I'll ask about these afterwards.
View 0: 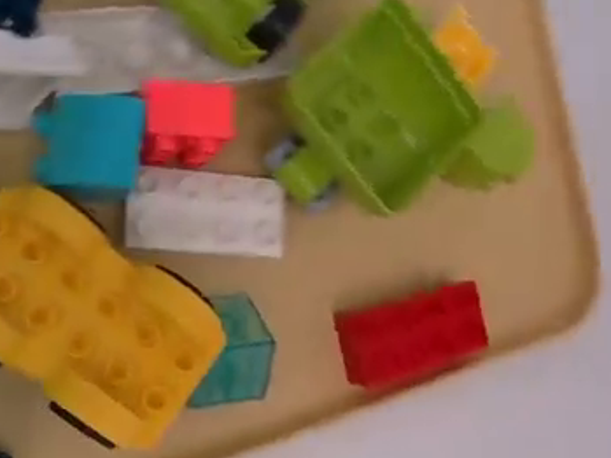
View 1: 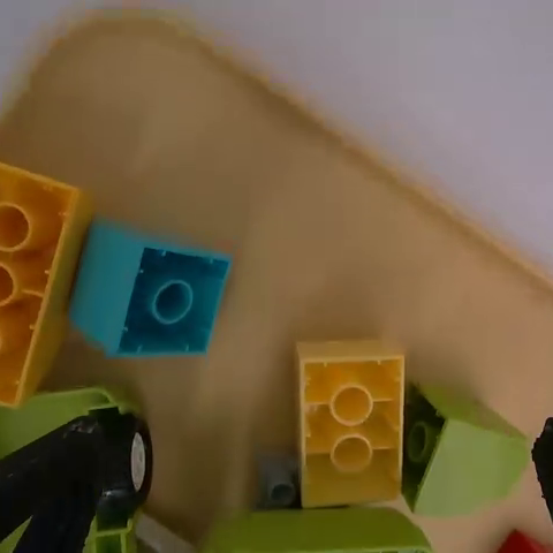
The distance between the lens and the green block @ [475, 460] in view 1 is 5.4 inches.
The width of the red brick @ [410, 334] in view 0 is 1.4 inches.
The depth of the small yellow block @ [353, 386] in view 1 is 5.4 inches.
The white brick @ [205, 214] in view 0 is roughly 1.3 inches across.
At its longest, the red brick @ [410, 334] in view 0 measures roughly 2.6 inches.
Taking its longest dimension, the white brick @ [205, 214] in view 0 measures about 2.5 inches.
